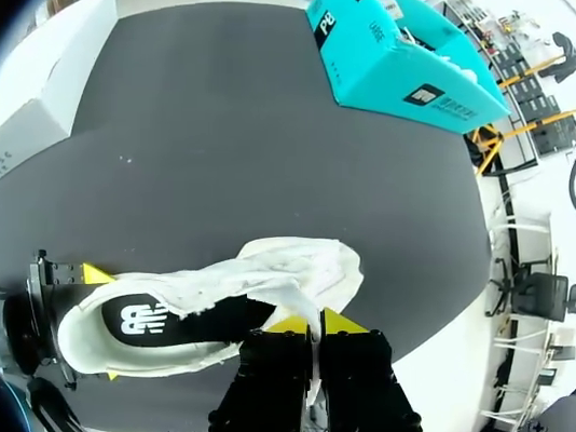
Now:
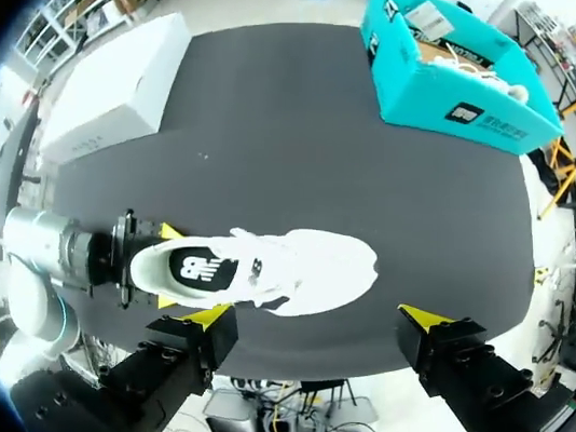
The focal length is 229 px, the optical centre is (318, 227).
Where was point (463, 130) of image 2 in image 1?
[417, 112]
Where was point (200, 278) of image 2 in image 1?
[148, 331]
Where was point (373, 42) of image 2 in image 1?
[326, 22]
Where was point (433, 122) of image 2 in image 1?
[390, 105]
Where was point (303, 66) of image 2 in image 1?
[245, 46]
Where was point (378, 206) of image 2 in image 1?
[346, 199]
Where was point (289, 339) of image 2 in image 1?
hidden
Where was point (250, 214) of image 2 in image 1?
[197, 229]
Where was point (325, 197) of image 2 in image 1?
[286, 195]
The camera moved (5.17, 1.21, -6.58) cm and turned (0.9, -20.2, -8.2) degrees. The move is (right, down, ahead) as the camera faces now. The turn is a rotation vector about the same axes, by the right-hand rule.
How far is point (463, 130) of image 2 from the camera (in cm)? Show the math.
In image 1: (417, 112)
Lens distortion: too large to triangulate
Depth: about 32.9 cm
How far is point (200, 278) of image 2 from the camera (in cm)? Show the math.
In image 1: (148, 331)
Lens distortion: too large to triangulate
Depth: about 26.3 cm
